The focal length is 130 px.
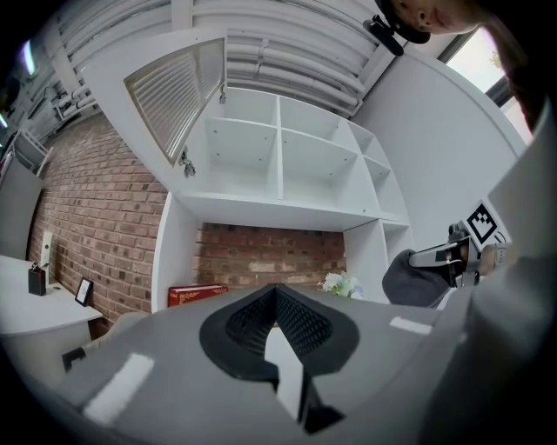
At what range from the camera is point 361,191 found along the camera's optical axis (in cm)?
52.6

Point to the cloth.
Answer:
(411,281)

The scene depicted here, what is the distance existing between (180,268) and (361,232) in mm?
702

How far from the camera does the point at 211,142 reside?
1.571ft

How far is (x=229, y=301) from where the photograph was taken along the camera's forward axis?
0.077 metres

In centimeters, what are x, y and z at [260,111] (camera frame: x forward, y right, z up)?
(61.3, -8.9, 62.0)

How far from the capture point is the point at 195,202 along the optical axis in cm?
32.6

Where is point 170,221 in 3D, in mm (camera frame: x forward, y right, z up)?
(278, -267, -1)

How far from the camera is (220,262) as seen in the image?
1.765 ft

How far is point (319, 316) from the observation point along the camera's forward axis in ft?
0.201

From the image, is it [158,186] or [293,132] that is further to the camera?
[158,186]

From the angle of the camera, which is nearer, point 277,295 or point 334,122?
point 277,295

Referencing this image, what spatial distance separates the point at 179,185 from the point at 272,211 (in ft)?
0.895

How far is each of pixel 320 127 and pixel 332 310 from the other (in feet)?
3.097

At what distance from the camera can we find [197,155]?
1.263 ft

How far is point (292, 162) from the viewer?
2.048ft

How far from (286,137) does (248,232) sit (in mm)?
447

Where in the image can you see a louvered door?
(175, 96)
